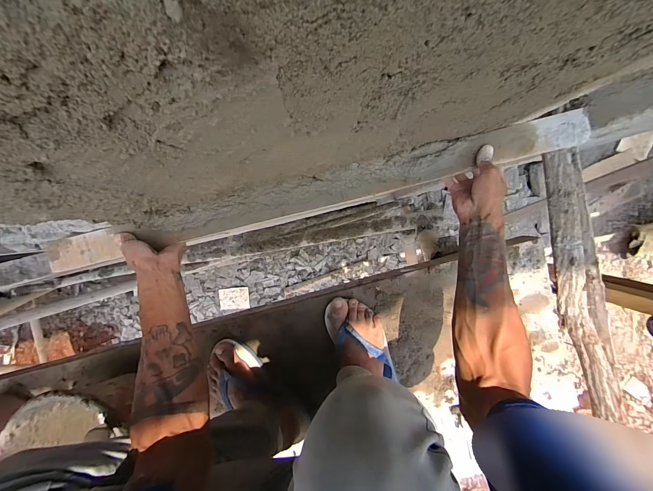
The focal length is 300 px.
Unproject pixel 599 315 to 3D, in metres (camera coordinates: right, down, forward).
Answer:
(0.573, 0.146, 0.629)

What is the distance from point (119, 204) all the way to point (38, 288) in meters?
2.464

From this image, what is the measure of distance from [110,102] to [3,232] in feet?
1.739

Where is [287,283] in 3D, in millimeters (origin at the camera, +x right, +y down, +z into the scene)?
(-345, 333, 2629)

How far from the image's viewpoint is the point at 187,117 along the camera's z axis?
0.178 m

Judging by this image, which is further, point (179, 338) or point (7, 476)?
point (179, 338)

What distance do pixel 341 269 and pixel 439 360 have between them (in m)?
1.987

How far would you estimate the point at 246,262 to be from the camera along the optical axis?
2565 mm

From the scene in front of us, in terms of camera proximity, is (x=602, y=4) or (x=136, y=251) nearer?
(x=602, y=4)

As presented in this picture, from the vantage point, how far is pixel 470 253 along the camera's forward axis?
0.450 m

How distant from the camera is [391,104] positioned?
251 millimetres

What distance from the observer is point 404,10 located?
130mm

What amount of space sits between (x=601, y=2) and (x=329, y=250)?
242.9cm

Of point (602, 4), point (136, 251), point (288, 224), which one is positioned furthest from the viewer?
point (288, 224)

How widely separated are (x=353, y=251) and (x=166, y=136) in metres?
2.410

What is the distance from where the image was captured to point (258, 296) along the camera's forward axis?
263.7cm

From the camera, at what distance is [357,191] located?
1.685ft

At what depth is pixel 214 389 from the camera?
63.4 centimetres

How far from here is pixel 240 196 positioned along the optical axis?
0.495m

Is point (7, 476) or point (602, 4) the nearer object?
point (602, 4)

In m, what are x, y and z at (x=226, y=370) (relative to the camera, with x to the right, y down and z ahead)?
(-0.207, 0.259, 0.621)

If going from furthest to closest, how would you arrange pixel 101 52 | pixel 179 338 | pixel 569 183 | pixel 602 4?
pixel 569 183
pixel 179 338
pixel 602 4
pixel 101 52

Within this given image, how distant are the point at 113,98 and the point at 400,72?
0.532 feet
